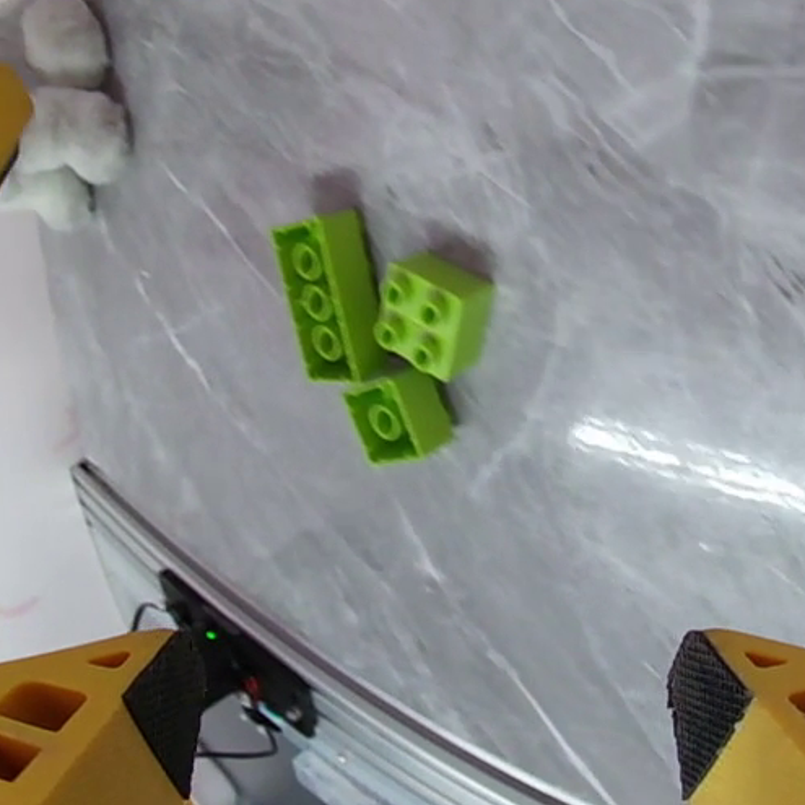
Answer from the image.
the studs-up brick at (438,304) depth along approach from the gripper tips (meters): 0.142
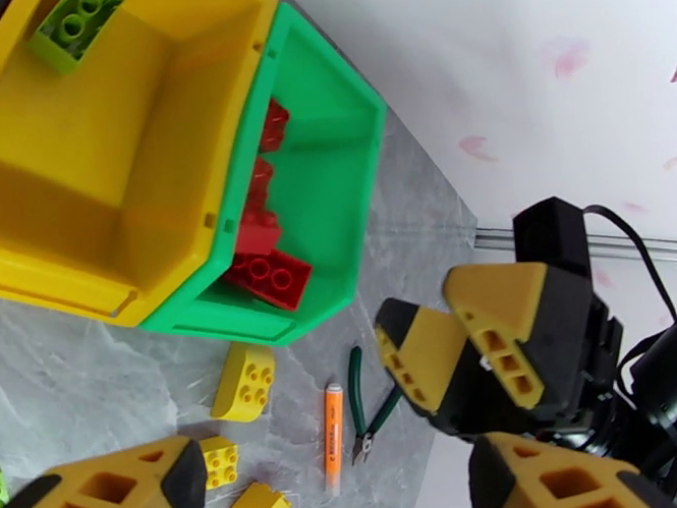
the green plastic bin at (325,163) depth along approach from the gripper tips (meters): 0.237
